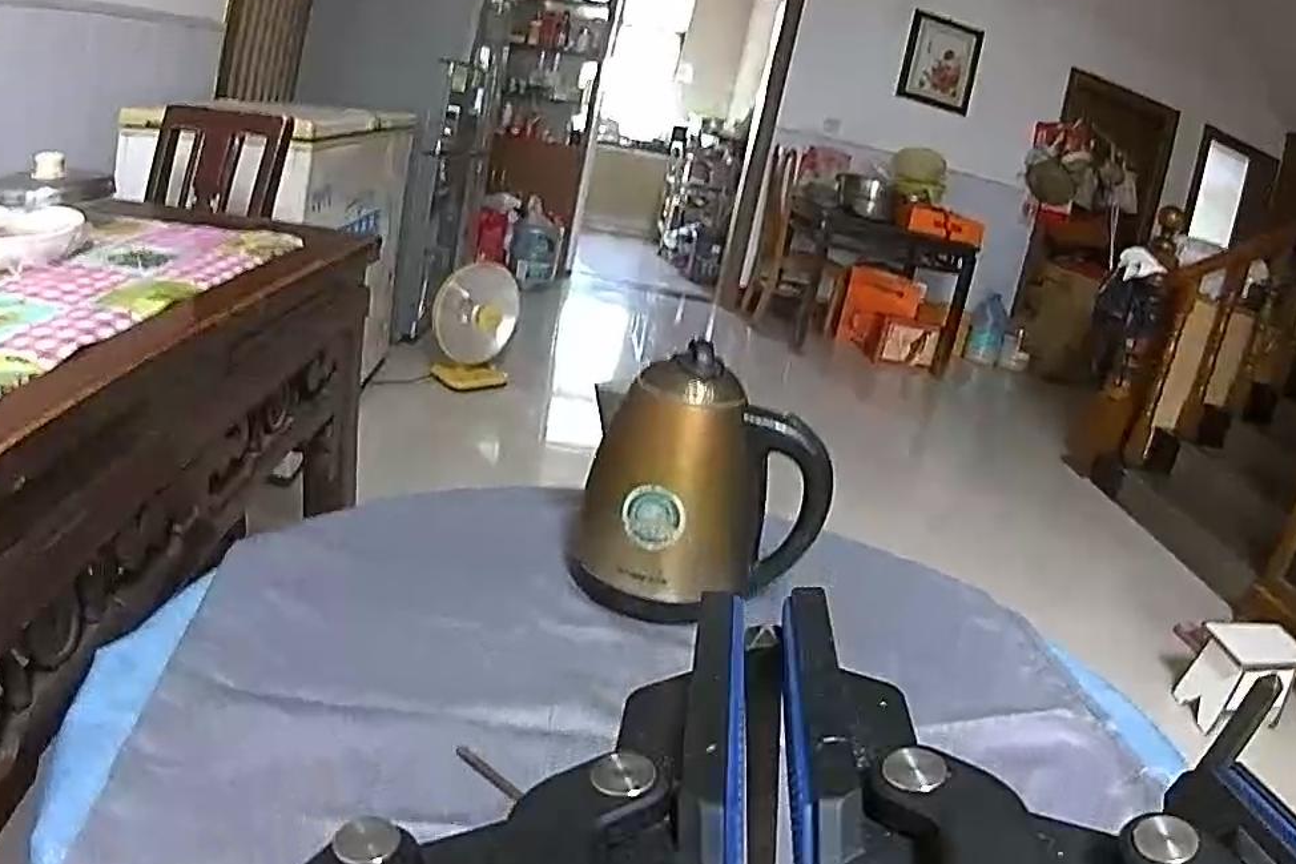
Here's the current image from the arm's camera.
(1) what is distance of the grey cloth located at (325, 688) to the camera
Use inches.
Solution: 19.7 in from the camera.
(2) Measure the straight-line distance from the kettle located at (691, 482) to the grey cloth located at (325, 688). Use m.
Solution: That's roughly 0.334 m.
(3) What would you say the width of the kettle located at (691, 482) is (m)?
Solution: It measures about 0.211 m.
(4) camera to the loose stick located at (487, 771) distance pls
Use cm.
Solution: It's 47.6 cm away.
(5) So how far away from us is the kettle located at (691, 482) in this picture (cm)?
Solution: That's 66.9 cm.
